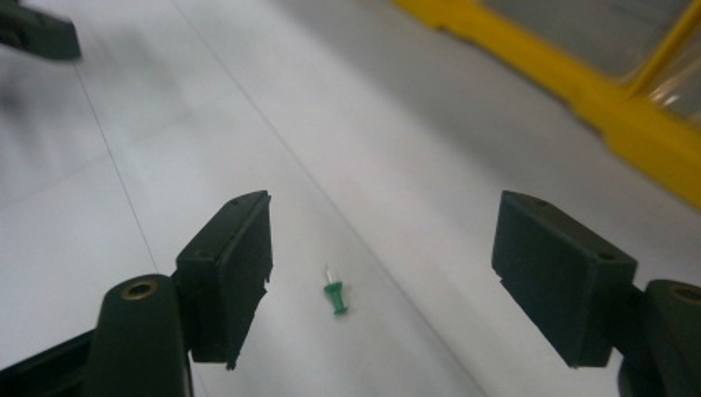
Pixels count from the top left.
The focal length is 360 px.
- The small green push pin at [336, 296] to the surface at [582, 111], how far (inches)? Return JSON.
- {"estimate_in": 6.4}
